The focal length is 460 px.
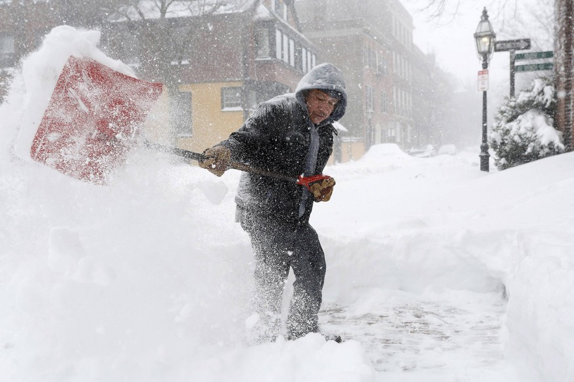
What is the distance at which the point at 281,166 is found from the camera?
2666 mm

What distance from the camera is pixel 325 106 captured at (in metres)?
2.70

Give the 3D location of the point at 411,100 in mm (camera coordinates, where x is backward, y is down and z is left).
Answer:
(-48188, -9382, -13012)

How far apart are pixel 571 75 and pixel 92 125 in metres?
8.48

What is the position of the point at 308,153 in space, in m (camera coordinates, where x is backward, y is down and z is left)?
(-2.73, -0.22, -0.13)

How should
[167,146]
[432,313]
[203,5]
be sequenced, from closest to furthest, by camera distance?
[167,146], [432,313], [203,5]

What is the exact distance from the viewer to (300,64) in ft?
81.4

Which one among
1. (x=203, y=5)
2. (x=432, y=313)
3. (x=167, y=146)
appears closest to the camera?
(x=167, y=146)

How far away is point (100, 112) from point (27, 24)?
21.0 meters

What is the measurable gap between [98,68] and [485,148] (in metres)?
8.84

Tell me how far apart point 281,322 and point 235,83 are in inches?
708

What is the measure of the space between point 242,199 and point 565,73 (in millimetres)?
7966

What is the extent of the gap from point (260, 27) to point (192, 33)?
2.99 metres

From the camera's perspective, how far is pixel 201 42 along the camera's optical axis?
779 inches

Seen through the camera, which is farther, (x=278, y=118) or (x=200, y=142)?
(x=200, y=142)

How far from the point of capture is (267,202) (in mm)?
2617

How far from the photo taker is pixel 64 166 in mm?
2402

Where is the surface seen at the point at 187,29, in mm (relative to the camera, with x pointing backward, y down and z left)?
(-19297, -6719, 4141)

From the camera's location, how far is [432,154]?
29.3 metres

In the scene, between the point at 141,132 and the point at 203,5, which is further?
the point at 203,5

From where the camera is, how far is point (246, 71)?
19.8 metres

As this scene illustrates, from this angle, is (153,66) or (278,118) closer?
(278,118)

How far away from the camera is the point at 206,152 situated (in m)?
2.26
